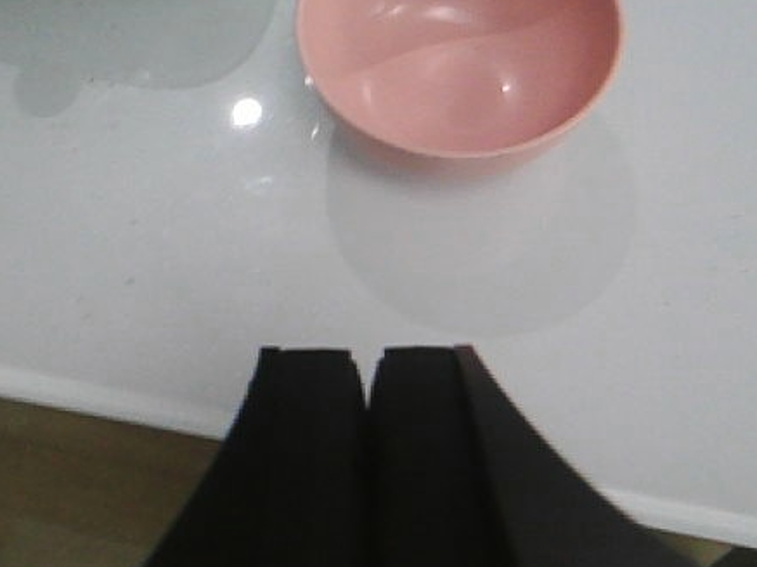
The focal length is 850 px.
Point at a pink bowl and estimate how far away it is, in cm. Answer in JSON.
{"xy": [458, 25], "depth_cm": 40.8}
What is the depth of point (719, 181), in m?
0.382
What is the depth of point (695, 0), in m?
0.431
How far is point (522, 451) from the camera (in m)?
0.085
